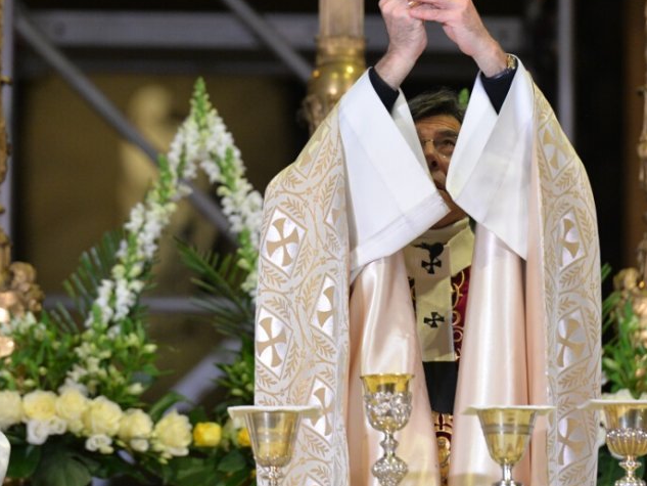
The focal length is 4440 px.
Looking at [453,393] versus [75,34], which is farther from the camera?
[75,34]

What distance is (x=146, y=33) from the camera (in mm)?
17871

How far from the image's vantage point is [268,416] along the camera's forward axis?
7993 millimetres

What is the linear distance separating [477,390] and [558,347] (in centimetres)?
27

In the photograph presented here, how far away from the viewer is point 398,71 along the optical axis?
9.24 meters

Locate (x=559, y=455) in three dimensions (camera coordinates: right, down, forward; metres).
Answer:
(0.50, 0.45, 9.36)

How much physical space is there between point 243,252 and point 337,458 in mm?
3202

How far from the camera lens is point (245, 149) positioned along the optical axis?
59.1ft

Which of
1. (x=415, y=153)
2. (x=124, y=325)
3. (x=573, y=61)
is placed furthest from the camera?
(x=573, y=61)

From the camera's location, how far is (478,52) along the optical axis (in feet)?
29.7

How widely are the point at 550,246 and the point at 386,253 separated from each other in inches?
13.7

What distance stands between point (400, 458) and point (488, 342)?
0.55 meters

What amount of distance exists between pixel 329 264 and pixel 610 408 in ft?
4.84

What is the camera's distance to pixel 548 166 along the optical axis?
9389 millimetres

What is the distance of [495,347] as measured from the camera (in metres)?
9.25

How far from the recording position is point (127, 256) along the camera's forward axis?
40.5 feet

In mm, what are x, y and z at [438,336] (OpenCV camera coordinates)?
(259, 208, 9959)

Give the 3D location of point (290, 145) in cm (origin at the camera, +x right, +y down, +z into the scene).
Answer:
(-13, -40, 1809)

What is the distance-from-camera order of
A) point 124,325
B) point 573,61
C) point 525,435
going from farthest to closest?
point 573,61 > point 124,325 > point 525,435

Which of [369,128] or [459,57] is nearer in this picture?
[369,128]

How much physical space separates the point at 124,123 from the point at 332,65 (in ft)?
12.6

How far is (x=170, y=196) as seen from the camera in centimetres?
1252

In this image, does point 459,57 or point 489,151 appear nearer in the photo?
point 489,151
